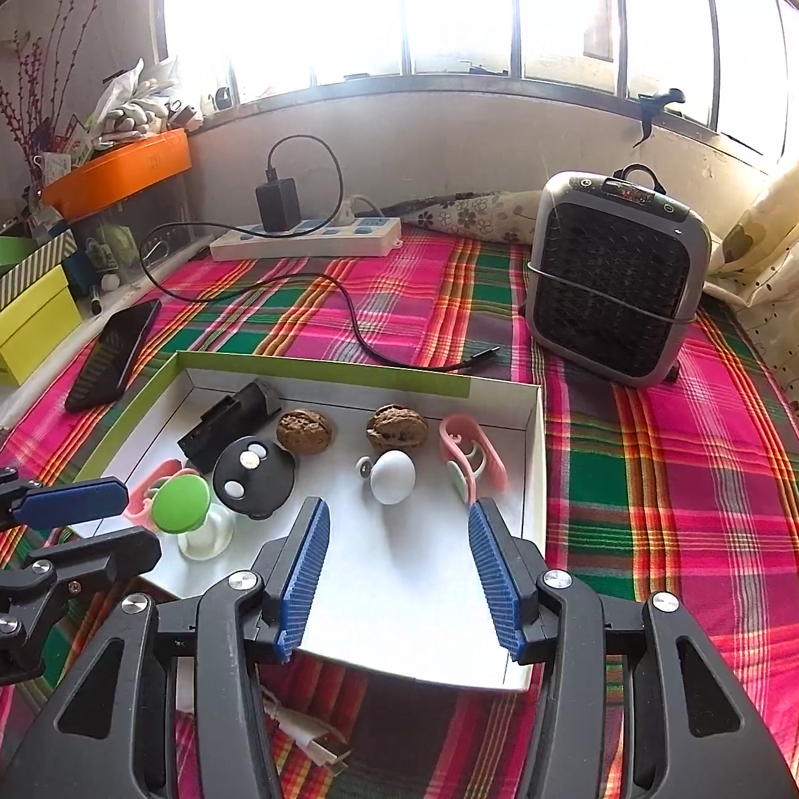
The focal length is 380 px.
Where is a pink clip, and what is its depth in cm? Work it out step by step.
Location: (458, 431)
Edge pixels: (447, 466), (492, 446)
Size in pixels = sqrt((492 - 447)^2 + (466 - 446)^2) = 49 px
Physical size ≈ 2.5 cm
Depth = focal length * physical size / size in pixels = 380 * 2.5 / 49 = 19.4 cm
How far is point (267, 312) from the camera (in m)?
0.33
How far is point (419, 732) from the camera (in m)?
0.11
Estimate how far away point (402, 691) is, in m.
0.12
